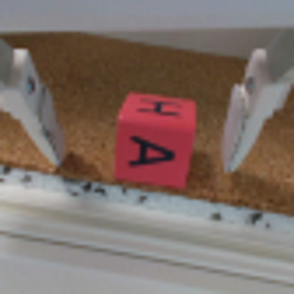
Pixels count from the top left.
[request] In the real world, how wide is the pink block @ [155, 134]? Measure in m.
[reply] Approximately 0.033 m
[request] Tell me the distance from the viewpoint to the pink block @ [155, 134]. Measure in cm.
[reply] Approximately 16.2 cm
